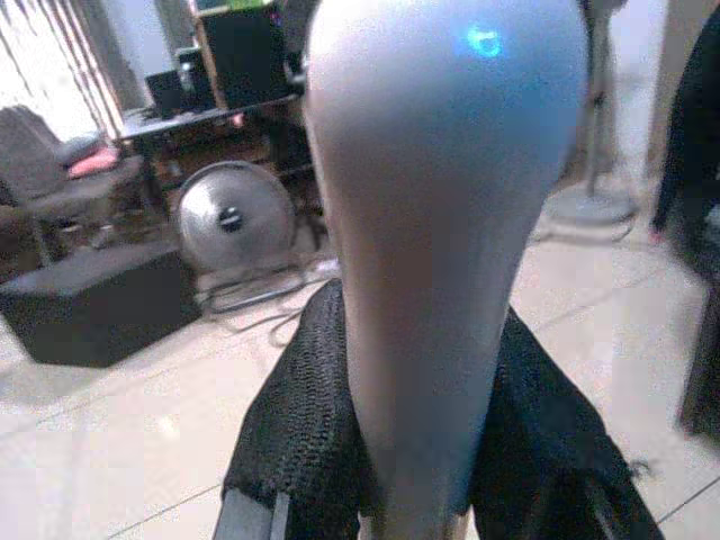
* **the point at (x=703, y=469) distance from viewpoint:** 33.9 inches
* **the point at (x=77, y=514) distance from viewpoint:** 38.3 inches
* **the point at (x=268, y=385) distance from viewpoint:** 2.9 inches
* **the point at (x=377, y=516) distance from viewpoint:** 2.8 inches
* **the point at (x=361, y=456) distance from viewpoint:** 2.4 inches
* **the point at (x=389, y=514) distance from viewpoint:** 2.7 inches
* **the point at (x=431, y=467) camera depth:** 2.5 inches
